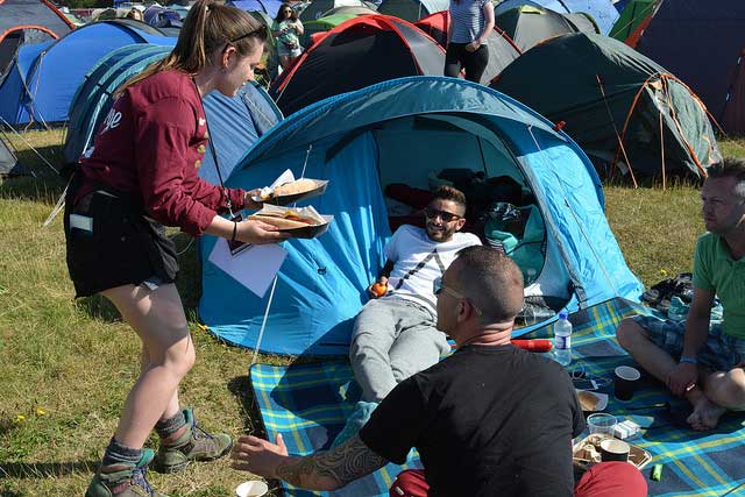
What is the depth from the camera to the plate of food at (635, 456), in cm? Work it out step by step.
Edge pixels: (573, 449), (651, 455)
True span across the view ≈ 32.5 cm
Span in pixels = √((651 − 573)² + (455 − 449)²) = 78 px
Focal length ≈ 760 px
Distance from the camera = focal length × true span ÷ span in pixels = 760 × 32.5 ÷ 78 = 316.7 cm
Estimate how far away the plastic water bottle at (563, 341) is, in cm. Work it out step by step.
Edge pixels: (563, 311), (562, 365)
True span across the view ≈ 29.9 cm
Span in pixels = √((563 − 562)² + (365 − 311)²) = 54 px
Distance from the camera = focal length × true span ÷ span in pixels = 760 × 29.9 ÷ 54 = 420.8 cm
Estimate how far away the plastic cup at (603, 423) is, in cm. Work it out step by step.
Edge pixels: (586, 422), (617, 422)
True span across the view ≈ 13.9 cm
Span in pixels = 617 − 586 = 31 px
Distance from the camera = focal length × true span ÷ span in pixels = 760 × 13.9 ÷ 31 = 340.8 cm
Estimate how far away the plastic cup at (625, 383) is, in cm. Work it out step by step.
Edge pixels: (627, 365), (627, 400)
True span across the view ≈ 17.6 cm
Span in pixels = 400 − 365 = 35 px
Distance from the camera = focal length × true span ÷ span in pixels = 760 × 17.6 ÷ 35 = 382.2 cm
